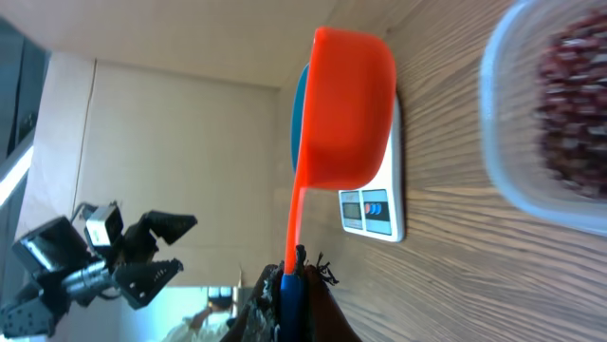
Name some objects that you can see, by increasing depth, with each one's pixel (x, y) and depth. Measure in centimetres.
clear plastic container: [508, 89], 17.0 cm
white kitchen scale: [375, 210], 39.5 cm

